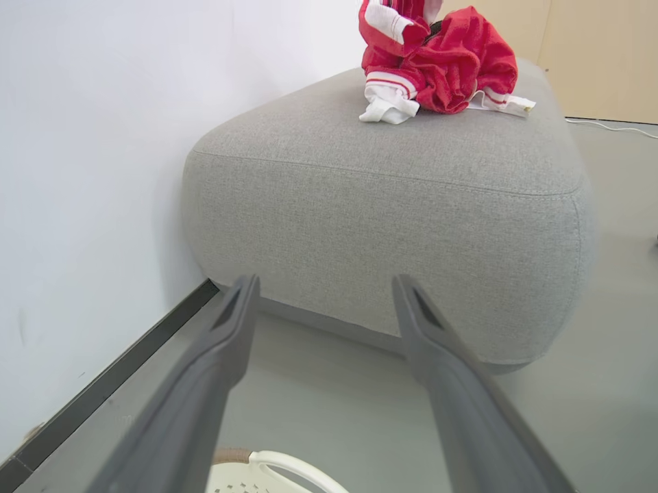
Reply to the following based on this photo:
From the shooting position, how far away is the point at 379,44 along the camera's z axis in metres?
0.379

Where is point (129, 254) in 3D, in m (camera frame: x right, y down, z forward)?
(-0.297, 0.012, 0.501)

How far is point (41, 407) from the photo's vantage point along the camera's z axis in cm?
43.2

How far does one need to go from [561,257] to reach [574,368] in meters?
0.318

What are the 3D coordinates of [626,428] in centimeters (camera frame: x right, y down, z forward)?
(40.4, 24.8, 43.7)

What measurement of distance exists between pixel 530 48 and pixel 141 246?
1914 mm

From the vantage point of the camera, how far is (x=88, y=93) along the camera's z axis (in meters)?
0.392

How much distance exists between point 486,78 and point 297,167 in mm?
257

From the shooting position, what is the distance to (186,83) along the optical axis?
0.509 metres

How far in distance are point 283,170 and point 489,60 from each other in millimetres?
279

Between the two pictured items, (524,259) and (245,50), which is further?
(245,50)

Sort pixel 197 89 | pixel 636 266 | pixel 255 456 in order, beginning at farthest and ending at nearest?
pixel 636 266 → pixel 197 89 → pixel 255 456

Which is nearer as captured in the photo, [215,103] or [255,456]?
[255,456]

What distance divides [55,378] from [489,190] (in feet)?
1.904

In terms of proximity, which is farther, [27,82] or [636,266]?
[636,266]

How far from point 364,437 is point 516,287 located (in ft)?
0.923

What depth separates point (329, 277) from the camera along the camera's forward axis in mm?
431

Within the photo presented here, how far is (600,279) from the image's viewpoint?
0.678 metres

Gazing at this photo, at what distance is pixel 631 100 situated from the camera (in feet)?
4.940

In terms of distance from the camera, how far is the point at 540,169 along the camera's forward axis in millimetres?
323

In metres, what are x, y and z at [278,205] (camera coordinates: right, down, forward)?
(-0.061, -0.051, 0.412)

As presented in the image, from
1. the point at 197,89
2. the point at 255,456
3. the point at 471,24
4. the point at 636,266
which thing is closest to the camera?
the point at 255,456

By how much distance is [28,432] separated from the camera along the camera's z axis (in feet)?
1.384
